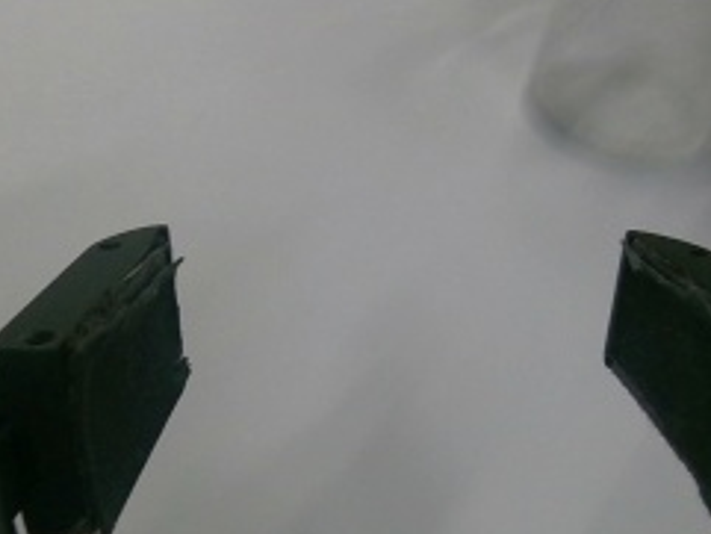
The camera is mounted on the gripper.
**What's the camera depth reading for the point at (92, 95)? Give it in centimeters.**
25.5 centimetres

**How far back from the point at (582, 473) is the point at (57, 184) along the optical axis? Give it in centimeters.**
4.9 centimetres

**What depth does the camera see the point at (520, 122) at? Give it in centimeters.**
26.9 centimetres

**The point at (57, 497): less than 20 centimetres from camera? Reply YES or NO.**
YES

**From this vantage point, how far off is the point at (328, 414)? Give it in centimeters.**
17.7 centimetres

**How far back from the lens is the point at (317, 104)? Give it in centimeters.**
26.4 centimetres

